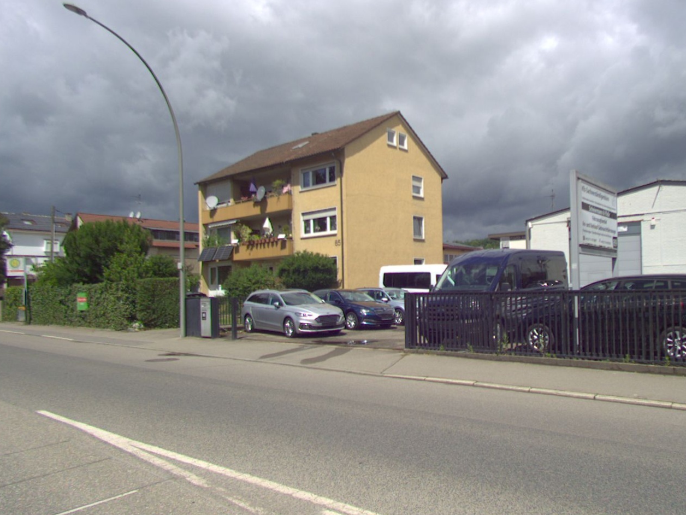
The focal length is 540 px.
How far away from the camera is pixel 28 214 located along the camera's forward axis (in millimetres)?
83567

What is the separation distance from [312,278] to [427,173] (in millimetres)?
12698

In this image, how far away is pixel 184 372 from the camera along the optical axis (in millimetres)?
11129

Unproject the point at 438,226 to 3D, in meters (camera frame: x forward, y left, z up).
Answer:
(37.34, -6.67, 2.06)

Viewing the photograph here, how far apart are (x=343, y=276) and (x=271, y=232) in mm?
6827

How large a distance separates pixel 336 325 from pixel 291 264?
12412 millimetres

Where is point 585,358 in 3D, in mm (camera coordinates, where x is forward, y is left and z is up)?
(10004, -4674, -1886)

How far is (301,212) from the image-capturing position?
110 ft

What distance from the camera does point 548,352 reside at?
10.0 m

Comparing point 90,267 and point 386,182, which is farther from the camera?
point 386,182

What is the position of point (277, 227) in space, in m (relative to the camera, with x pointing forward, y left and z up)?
(37.13, 4.25, 1.90)

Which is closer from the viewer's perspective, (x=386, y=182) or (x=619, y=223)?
(x=619, y=223)

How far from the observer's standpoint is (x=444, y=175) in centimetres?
3803

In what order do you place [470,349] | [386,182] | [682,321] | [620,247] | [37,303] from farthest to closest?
[386,182] > [37,303] > [620,247] > [470,349] > [682,321]

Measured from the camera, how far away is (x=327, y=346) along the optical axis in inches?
572

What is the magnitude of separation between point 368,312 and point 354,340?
11.1 feet

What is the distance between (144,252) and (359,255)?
1127cm

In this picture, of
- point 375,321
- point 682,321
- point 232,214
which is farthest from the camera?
point 232,214

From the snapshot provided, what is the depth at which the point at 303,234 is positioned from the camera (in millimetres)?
33521

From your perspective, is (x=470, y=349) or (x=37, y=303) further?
(x=37, y=303)

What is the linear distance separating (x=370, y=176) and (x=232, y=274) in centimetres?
1042

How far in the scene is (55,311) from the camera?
91.3 feet

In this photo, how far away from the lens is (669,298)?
9.54m
